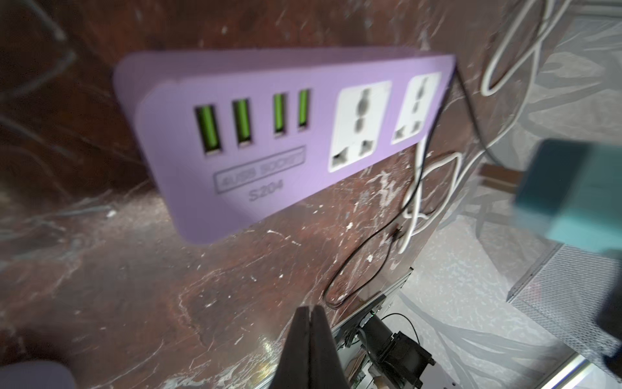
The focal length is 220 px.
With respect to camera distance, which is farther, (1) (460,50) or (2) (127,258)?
(1) (460,50)

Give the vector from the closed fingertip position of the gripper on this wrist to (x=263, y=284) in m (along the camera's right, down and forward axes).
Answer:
(-0.036, 0.015, 0.071)

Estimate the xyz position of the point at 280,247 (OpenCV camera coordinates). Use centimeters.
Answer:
(-2.1, 3.7, 15.7)

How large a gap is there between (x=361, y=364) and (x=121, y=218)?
3.228 feet

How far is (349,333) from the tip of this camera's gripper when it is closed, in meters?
0.457

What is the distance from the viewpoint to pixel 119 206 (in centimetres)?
7.8

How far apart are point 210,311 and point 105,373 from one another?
52mm

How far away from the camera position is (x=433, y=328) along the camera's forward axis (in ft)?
2.261

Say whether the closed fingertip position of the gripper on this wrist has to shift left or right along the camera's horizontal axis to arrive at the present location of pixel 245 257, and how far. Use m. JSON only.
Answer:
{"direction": "left", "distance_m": 0.041}

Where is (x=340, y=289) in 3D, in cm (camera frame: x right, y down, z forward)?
(4.3, 12.6, 30.5)

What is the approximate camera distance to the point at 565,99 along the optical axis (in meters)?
0.517

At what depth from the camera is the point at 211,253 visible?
0.386 ft

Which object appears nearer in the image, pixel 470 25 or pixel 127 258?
pixel 127 258

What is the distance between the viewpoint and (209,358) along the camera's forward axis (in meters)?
0.168

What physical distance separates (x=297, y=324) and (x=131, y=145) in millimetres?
82

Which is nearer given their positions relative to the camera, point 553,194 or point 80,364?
point 553,194

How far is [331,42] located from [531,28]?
37.3 centimetres

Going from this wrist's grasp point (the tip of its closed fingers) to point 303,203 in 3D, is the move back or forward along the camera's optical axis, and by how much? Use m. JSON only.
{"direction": "forward", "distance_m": 0.055}

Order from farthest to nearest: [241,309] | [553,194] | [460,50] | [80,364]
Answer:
1. [460,50]
2. [241,309]
3. [80,364]
4. [553,194]

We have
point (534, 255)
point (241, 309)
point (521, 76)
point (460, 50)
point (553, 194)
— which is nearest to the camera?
point (553, 194)

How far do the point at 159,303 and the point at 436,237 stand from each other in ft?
2.483

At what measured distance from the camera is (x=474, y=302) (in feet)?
2.040

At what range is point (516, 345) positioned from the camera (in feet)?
1.839

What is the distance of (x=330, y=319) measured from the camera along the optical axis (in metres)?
0.347

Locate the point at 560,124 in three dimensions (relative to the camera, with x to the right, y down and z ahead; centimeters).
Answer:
(60.4, -15.6, 52.2)

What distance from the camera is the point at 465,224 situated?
64.2 centimetres

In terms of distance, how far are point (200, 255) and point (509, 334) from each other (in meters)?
0.807
